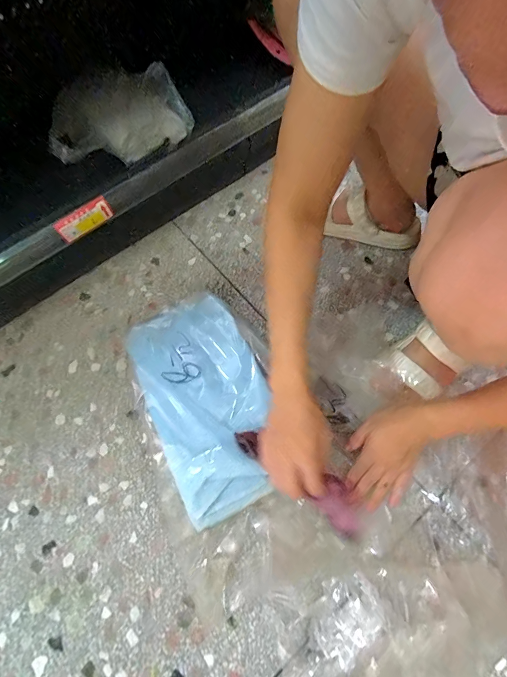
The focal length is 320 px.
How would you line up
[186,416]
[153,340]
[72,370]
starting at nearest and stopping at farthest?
[186,416] → [153,340] → [72,370]

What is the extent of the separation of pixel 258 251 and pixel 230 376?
302mm

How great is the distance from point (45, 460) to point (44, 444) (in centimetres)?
2.8

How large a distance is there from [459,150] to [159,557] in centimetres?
62.0

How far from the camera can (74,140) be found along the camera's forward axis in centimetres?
49.3

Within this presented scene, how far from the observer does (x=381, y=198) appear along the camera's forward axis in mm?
601

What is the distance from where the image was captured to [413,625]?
398 millimetres

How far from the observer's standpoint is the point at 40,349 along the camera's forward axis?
631 millimetres

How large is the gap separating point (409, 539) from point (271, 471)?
255 mm

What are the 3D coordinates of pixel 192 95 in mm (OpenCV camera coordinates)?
(-114, -454, 601)

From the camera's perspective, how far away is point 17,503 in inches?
20.77

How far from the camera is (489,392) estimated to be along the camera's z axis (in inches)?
14.82

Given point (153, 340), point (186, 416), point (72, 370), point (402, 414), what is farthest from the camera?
point (72, 370)

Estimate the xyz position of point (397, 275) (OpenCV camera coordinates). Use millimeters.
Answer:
(289, -127, 649)

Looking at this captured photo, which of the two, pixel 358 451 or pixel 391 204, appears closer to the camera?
pixel 358 451

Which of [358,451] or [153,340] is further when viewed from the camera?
[153,340]

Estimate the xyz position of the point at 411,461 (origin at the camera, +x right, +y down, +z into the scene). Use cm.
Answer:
(21.7, 16.8, 44.3)

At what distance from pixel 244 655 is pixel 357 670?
0.152 meters

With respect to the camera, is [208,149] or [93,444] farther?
[208,149]

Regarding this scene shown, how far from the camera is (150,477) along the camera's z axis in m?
0.532

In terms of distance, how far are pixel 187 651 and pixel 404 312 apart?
63.7cm

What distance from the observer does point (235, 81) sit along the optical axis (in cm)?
63.9

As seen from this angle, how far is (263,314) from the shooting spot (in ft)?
2.070
